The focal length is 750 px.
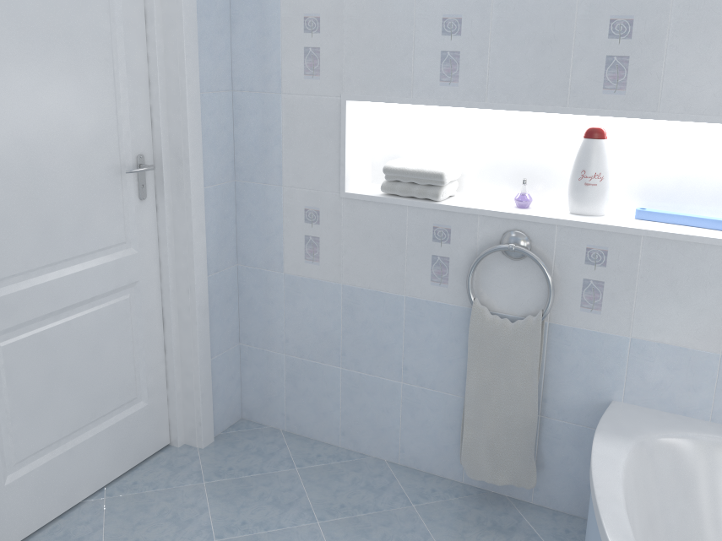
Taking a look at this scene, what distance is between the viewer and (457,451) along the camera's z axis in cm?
268

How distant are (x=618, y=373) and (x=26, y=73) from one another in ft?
6.43

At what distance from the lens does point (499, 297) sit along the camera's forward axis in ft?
8.03

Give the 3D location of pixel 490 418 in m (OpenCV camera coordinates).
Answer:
(0.43, 0.49, 2.49)

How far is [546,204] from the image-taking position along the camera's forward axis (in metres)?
2.48

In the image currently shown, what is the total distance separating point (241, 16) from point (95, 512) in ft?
5.79

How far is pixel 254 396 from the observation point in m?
3.07

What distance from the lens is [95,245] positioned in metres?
2.43

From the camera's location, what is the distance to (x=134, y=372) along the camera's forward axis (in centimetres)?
269

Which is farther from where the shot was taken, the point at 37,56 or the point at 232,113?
the point at 232,113

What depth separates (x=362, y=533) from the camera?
7.94ft

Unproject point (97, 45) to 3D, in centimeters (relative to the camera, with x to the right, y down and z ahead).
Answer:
(-81, -69, 231)

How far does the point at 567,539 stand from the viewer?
2404 mm

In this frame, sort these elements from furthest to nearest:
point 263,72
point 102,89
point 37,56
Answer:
point 263,72 > point 102,89 > point 37,56

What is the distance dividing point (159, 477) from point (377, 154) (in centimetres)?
141

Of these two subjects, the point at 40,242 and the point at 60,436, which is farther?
the point at 60,436

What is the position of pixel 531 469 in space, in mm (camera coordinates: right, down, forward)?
(567, 661, 2493)

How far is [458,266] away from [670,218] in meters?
0.67

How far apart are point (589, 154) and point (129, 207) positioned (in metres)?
1.52

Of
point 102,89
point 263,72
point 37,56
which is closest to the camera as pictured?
point 37,56

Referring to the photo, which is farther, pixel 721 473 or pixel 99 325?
pixel 99 325

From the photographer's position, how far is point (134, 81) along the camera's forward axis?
246 centimetres

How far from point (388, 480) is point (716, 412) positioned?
1.13m
